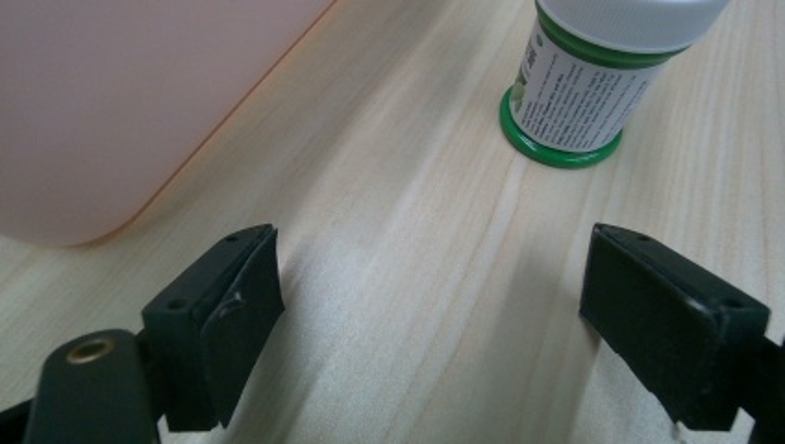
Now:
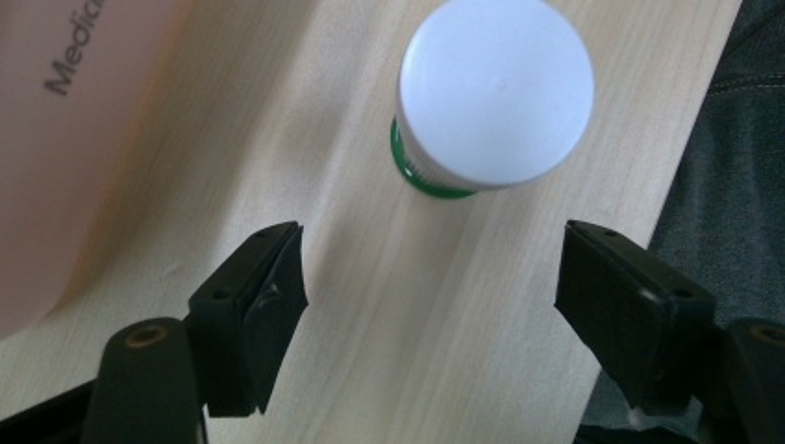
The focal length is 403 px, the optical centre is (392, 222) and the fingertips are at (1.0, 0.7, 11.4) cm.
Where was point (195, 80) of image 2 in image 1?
[318, 66]
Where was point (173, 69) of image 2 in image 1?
[301, 59]
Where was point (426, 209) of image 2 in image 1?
[541, 178]
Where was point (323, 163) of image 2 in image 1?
[430, 133]
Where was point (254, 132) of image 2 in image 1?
[365, 104]
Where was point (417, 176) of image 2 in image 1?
[530, 143]
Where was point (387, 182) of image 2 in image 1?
[497, 151]
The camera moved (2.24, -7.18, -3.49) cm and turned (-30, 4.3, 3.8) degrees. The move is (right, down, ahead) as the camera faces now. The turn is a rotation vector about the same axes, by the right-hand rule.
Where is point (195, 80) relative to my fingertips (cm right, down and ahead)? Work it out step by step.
Same point in image 1: (318, 66)
Lens distortion: small
With the camera's turn undone = (318, 66) rotated by (30, -4.3, -3.8) degrees = (216, -277)
Shift in y = -277 - 80 = -357 px
Pixels from centre = -277 - 222 = -499 px
Depth = (focal length · move down - pixels from centre · move ahead) / shift = (403 · (-7.18) - (-499) · (-3.49)) / (-357) = (-2893.54 - 1741.51) / (-357) = -4635.05 / (-357) = 13.0 cm
Right of the camera = (x - centre x) · depth / focal length = (195 - 392) · 13.0 / 403 = -6.4 cm
Down from the camera = (y - centre y) · depth / focal length = (80 - 222) · 13.0 / 403 = -4.6 cm
Offset = (right, down, depth) - fingertips = (-6.4, -4.6, 13.0) - (1.0, 0.7, 11.4) = (-7.4, -5.3, 1.6) cm
Between the fingers? no
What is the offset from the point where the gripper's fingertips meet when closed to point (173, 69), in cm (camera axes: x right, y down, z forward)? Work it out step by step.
Same point in image 1: (301, 59)
Lens distortion: small
With the camera's turn undone = (301, 59) rotated by (30, -4.3, -3.8) degrees = (186, -293)
Shift in y = -293 - 69 = -362 px
Pixels from centre = -293 - 222 = -515 px
Depth = (focal length · move down - pixels from centre · move ahead) / shift = (403 · (-7.18) - (-515) · (-3.49)) / (-362) = (-2893.54 - 1797.35) / (-362) = -4690.89 / (-362) = 13.0 cm
Right of the camera ≈ -7.2 cm
Down from the camera ≈ -5.0 cm
Offset = (right, down, depth) - fingertips = (-7.2, -5.0, 13.0) - (1.0, 0.7, 11.4) = (-8.2, -5.7, 1.6) cm
Between the fingers? no
